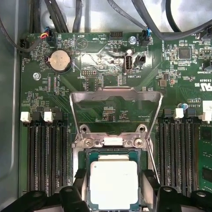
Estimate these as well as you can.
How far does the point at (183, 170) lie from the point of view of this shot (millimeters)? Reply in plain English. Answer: Depth: 163 mm.
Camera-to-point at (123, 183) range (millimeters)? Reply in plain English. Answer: 155 mm from the camera.
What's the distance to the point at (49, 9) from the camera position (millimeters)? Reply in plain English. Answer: It's roughly 186 mm from the lens.
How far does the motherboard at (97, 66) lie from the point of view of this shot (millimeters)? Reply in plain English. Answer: Close to 173 mm.
